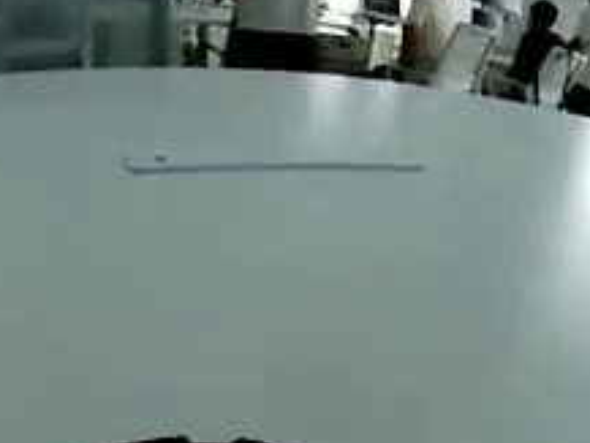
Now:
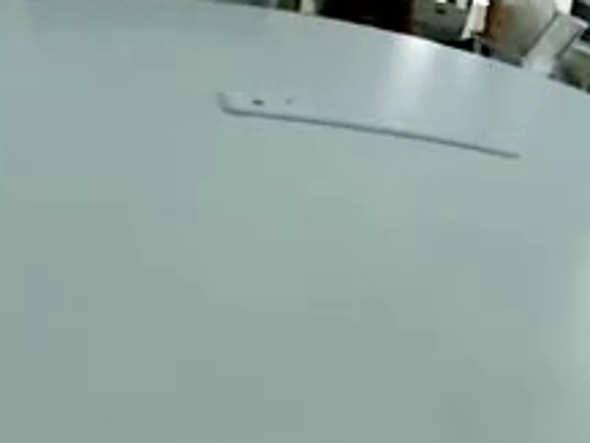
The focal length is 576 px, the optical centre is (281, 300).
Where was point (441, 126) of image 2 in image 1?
[355, 152]
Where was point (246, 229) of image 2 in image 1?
[172, 280]
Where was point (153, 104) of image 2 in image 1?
[69, 174]
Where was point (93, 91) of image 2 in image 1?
[10, 169]
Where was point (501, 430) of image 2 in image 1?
[455, 430]
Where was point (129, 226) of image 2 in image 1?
[57, 294]
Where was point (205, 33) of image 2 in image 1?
[113, 100]
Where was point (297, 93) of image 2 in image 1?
[209, 143]
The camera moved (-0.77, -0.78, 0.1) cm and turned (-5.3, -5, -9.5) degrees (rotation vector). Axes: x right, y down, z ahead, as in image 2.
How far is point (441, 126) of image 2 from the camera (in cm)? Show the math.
In image 1: (355, 152)
Lens distortion: too large to triangulate
Depth ≈ 48.7 cm
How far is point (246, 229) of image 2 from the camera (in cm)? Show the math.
In image 1: (172, 280)
Lens distortion: small
Without the rotation = (172, 280) rotated by (5.3, 5, 9.5) degrees = (232, 214)
Shift in y = 214 - 229 = -15 px
Pixels from centre = 214 - 300 = -86 px
Depth = (focal length · move down - pixels from centre · move ahead) / shift = (576 · (-0.78) - (-86) · 0.1) / (-15) = (-449.28 - (-8.6)) / (-15) = -440.68 / (-15) = 29.4 cm
